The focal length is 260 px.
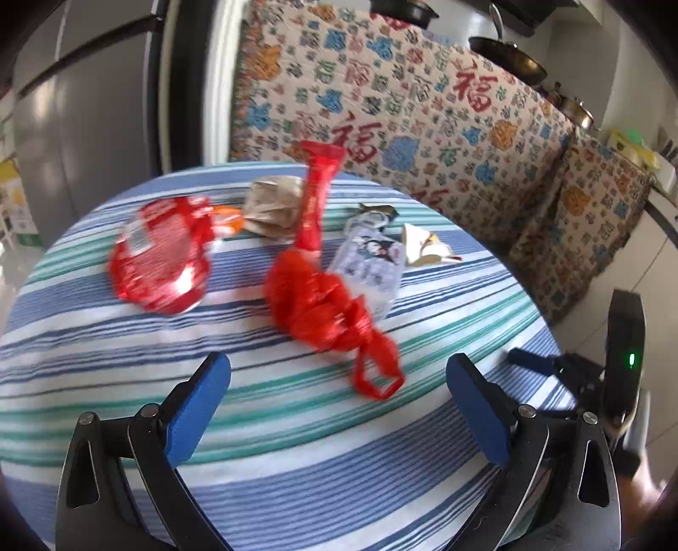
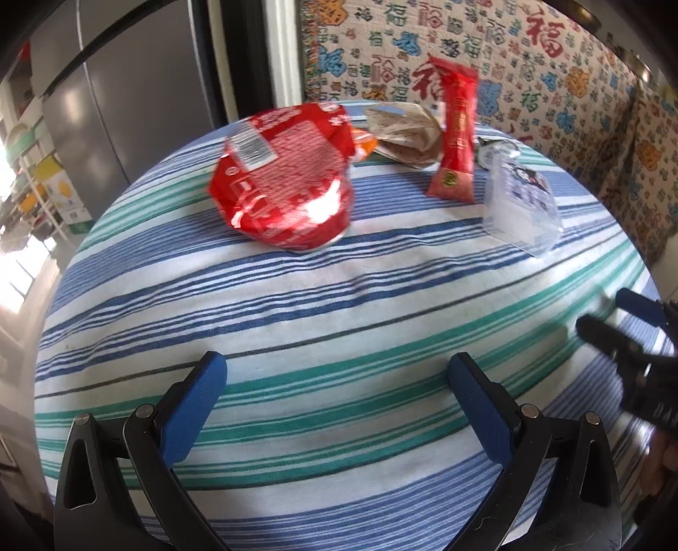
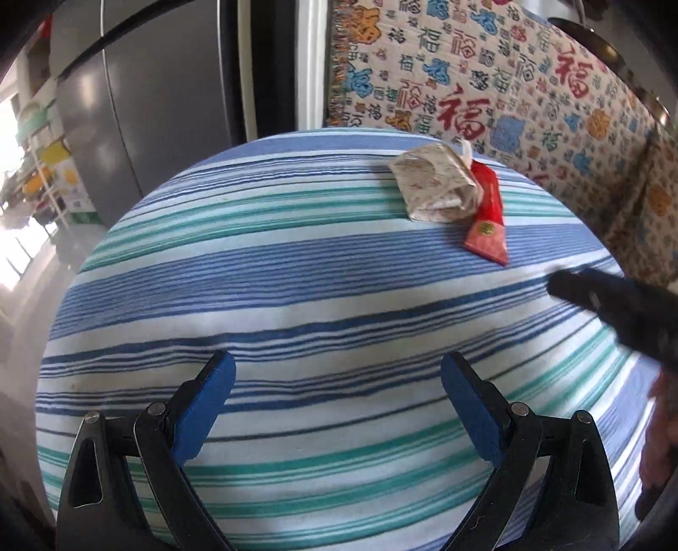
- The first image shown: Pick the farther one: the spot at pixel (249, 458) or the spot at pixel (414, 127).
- the spot at pixel (414, 127)
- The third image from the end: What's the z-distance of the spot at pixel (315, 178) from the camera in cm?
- approximately 21.8 cm
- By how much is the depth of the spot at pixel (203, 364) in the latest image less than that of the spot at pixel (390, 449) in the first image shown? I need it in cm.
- 2.6 cm
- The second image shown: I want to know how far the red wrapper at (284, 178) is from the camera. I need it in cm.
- approximately 12.6 cm
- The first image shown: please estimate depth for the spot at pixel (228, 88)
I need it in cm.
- approximately 42.7 cm
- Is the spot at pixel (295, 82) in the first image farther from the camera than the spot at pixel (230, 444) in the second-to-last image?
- yes
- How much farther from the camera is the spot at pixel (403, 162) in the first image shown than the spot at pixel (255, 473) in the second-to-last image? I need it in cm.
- 51.9 cm
